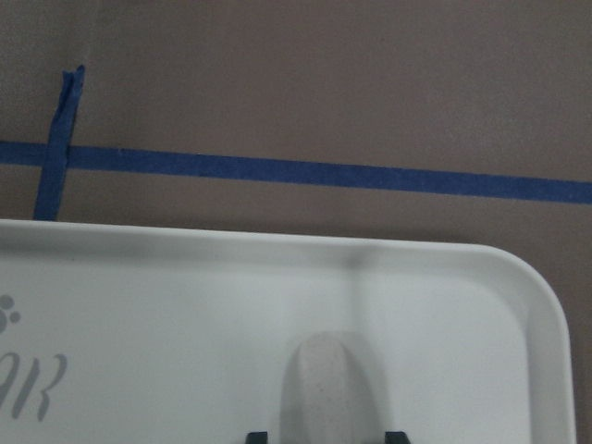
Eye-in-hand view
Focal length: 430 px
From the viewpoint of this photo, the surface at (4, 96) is 0.185 m away.
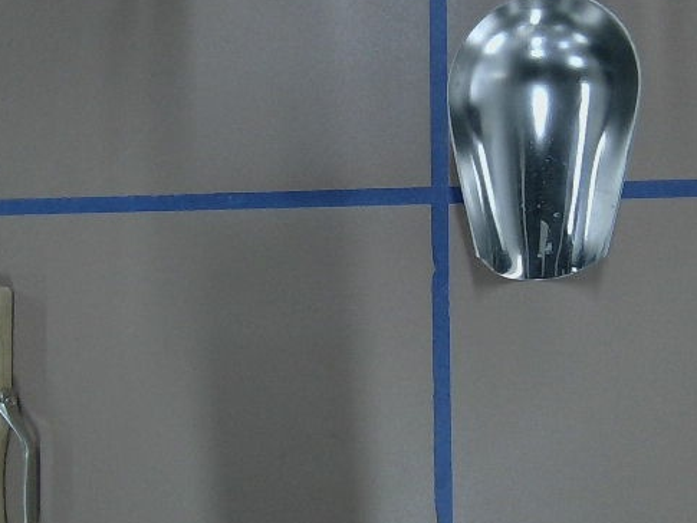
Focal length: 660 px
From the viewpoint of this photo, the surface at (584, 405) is 0.367 m away.
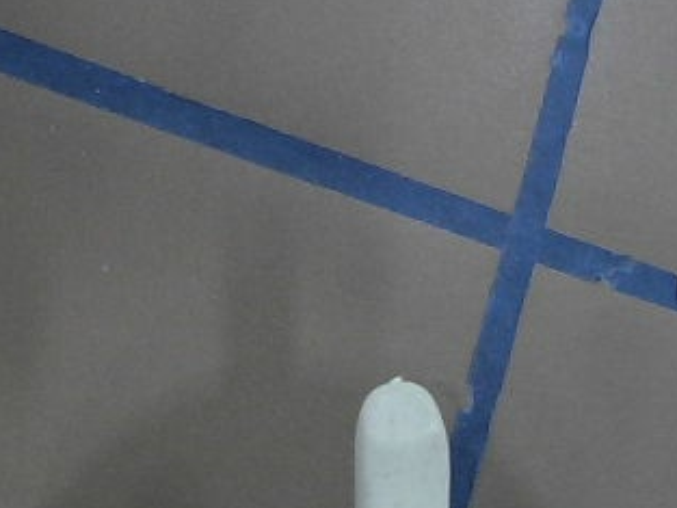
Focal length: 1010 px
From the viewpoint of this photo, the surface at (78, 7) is 0.241 m away.
